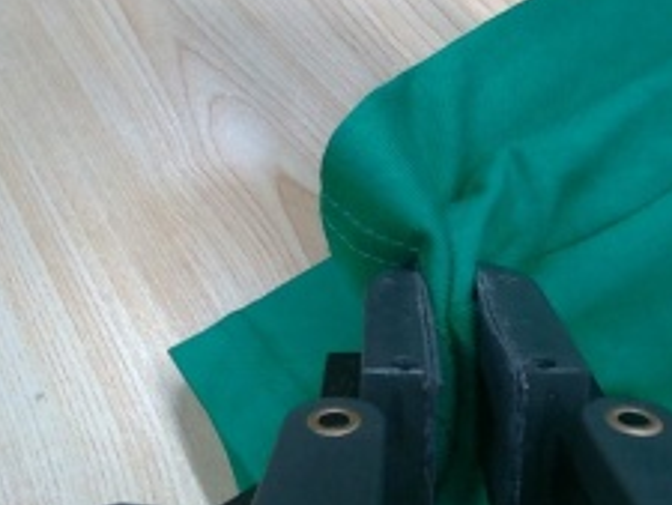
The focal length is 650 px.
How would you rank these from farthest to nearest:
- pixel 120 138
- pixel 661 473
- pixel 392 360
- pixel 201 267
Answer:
pixel 120 138 > pixel 201 267 > pixel 392 360 > pixel 661 473

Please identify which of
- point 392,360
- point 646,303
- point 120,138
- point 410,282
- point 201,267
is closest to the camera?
point 392,360

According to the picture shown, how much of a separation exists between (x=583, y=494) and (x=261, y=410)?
12.1 centimetres

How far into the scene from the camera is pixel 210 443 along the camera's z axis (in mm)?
175

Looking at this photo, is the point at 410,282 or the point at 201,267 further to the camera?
the point at 201,267

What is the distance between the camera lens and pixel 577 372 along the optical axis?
73 mm

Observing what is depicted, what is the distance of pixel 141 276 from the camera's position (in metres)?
0.199

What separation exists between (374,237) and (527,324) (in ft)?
0.138

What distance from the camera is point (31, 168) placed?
0.716ft

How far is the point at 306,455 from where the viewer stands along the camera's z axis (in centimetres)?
6.5

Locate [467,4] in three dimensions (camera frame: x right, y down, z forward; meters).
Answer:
(0.056, -0.104, 0.273)

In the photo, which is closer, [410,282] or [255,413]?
[410,282]

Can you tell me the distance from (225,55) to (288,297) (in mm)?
106

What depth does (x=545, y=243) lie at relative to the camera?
0.142 m

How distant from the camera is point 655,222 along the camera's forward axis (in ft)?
0.499

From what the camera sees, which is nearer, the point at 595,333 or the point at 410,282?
the point at 410,282

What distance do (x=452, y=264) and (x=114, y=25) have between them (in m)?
0.200

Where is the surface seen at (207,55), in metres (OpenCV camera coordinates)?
(-0.047, -0.073, 0.249)

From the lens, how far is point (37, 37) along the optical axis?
9.79 inches

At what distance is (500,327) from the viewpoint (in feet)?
0.276

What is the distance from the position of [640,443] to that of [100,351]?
157 mm

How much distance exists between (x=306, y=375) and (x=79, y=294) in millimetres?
71

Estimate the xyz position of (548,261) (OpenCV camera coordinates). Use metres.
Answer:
(0.050, 0.002, 0.148)
